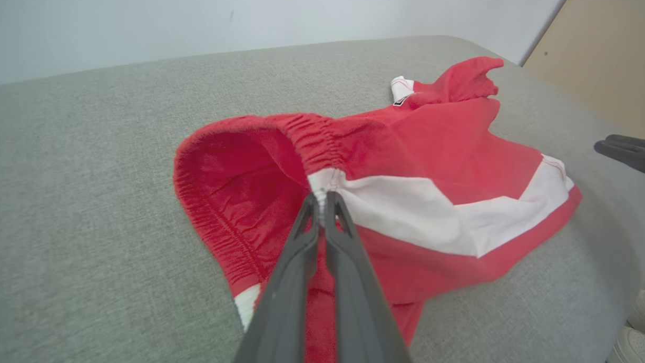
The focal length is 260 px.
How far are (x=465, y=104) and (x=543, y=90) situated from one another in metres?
0.35

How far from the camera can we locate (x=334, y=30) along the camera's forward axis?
22.85 inches

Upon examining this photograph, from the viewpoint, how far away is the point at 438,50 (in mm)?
458

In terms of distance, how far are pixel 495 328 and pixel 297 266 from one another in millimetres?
158

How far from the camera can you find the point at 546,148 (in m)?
0.29

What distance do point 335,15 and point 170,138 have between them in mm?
508

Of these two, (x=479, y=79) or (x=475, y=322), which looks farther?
(x=479, y=79)

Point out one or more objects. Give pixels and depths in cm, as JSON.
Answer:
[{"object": "waistband", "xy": [318, 131], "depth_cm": 10.9}]

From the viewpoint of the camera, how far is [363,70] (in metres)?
0.34

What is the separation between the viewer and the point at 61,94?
0.22 metres

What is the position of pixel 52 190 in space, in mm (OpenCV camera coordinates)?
(-171, 6, 150)

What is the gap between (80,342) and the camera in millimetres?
105

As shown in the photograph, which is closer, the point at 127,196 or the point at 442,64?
the point at 127,196

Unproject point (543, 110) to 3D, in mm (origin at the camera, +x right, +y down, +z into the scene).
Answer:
(316, -102, 361)

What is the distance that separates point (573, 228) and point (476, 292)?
143 millimetres

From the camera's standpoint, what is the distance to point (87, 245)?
0.13 m

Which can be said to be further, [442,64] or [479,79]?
[442,64]

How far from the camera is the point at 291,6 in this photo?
0.50 m
